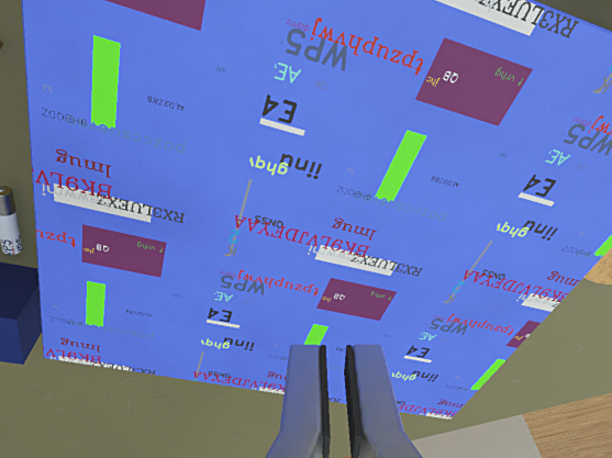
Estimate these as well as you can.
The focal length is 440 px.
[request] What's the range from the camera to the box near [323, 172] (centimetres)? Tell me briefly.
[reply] Measured from the camera, the box near [323, 172] is 17.7 centimetres away.
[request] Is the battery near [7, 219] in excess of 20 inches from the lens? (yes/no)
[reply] No
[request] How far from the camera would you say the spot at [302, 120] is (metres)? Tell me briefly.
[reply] Seen from the camera, the spot at [302, 120] lies at a depth of 0.164 metres.
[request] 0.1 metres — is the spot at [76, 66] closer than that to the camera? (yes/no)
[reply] No
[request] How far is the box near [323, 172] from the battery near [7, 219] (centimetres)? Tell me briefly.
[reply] Measured point to point, the box near [323, 172] and the battery near [7, 219] are 19.9 centimetres apart.
